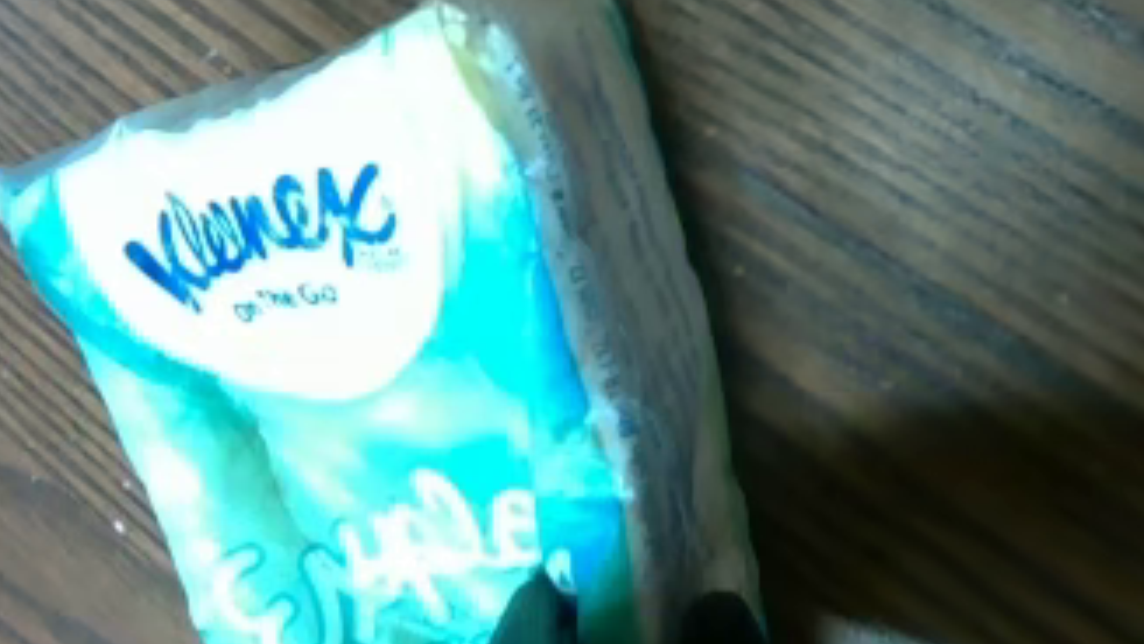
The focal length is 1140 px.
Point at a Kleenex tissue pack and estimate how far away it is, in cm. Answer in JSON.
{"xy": [351, 253], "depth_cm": 8.6}
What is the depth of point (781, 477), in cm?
10.0
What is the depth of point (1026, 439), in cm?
9.0
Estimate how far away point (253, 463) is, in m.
0.101
